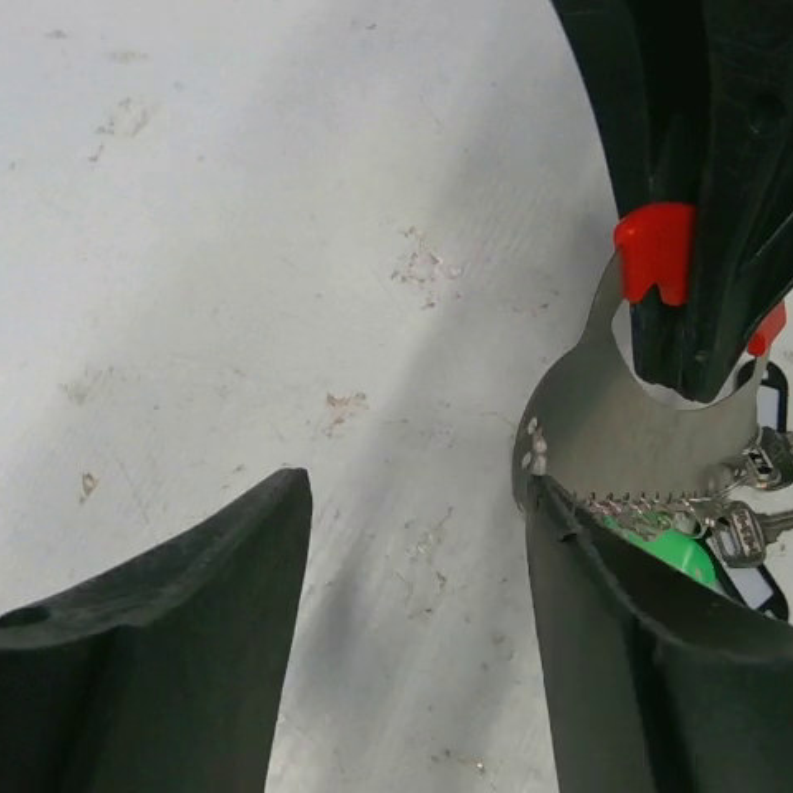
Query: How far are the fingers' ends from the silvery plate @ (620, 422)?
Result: About 94 mm.
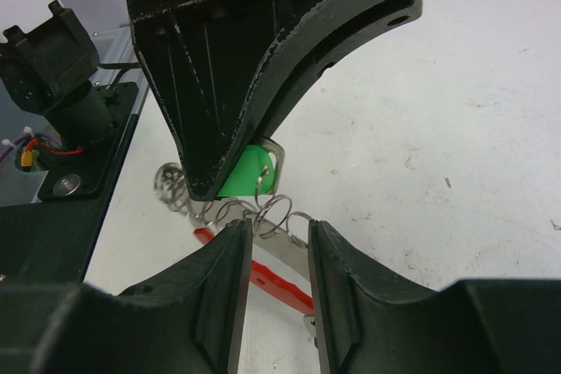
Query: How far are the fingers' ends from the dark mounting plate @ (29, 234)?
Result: About 321 mm.
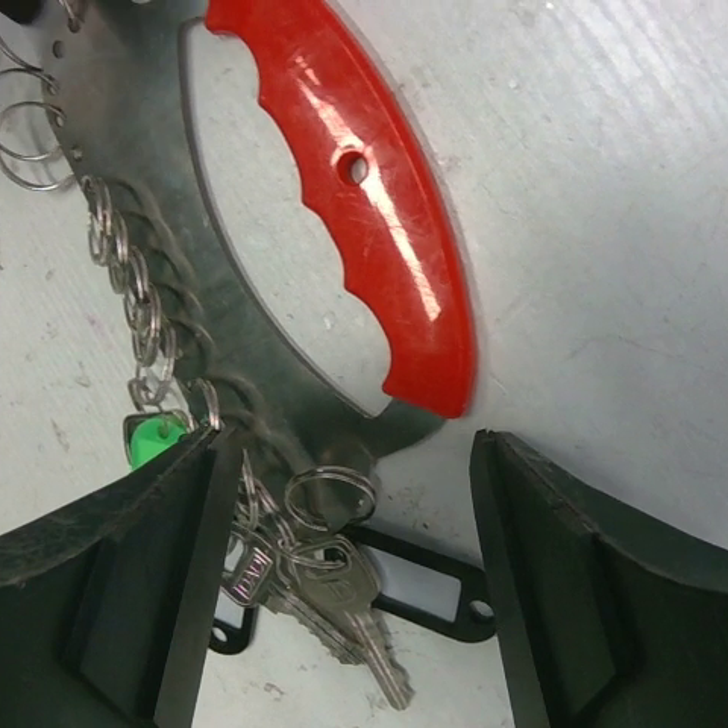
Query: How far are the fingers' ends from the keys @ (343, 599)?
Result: About 51 mm.
